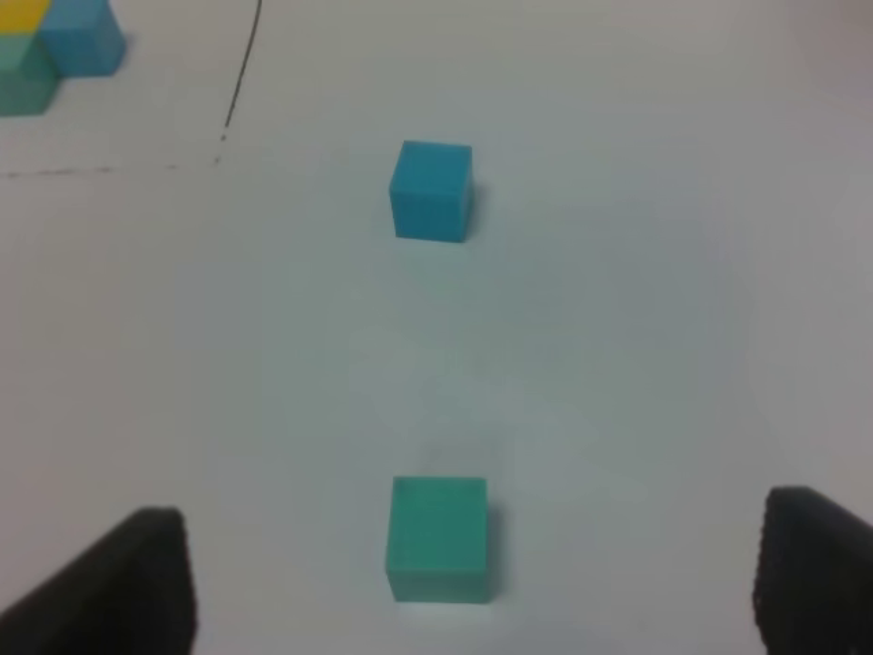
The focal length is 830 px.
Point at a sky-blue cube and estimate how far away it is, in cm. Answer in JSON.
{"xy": [433, 188], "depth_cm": 42.7}
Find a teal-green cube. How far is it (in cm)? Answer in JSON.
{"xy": [437, 539], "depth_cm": 31.3}
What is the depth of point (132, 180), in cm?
48.5
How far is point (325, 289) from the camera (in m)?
0.435
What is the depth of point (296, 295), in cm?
43.2
